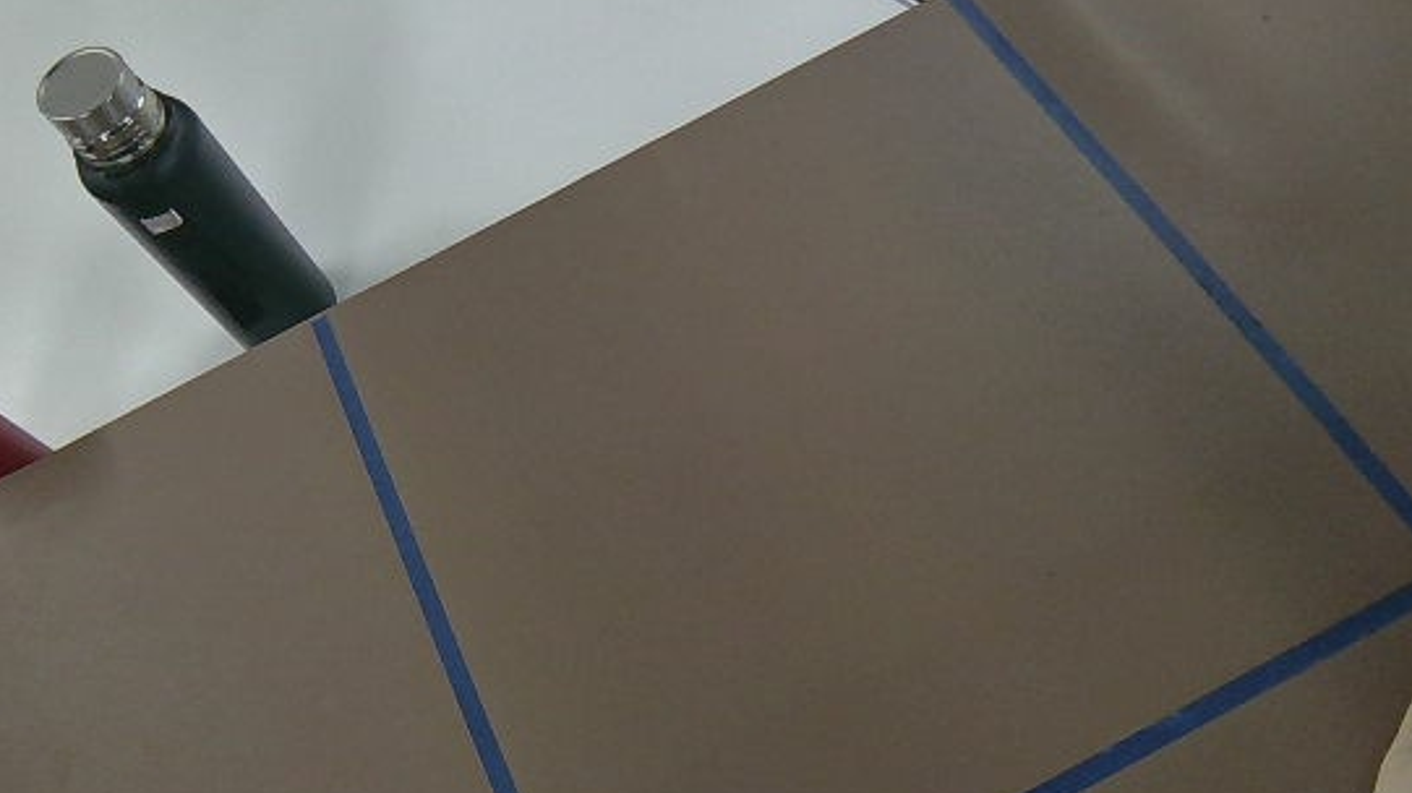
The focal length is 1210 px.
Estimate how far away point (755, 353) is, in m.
0.610
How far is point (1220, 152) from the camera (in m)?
0.607
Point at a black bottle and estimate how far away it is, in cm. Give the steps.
Location: (147, 155)
Edge pixels: (138, 239), (226, 151)
Apparent size = √((226 − 138)² + (239 − 151)²) = 124 px
True size ≈ 6.9 cm
Distance from the camera = focal length × true size ÷ apparent size = 1210 × 6.9 ÷ 124 = 67.3 cm
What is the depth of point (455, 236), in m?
0.807
